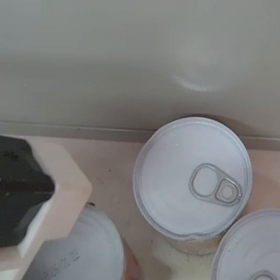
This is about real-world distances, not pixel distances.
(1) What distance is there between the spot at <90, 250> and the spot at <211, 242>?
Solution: ~7 centimeters
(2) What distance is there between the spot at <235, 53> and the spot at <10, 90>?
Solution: ~17 centimeters
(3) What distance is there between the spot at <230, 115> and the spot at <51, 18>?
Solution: ~13 centimeters
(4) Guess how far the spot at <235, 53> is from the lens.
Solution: That's 19 centimeters.
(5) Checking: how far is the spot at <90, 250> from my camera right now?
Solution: Approximately 22 centimeters.
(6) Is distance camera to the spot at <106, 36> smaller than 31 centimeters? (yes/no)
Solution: yes
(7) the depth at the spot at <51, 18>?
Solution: Maybe 19 centimeters.
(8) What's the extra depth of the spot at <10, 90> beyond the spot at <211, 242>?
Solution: Around 6 centimeters deeper.
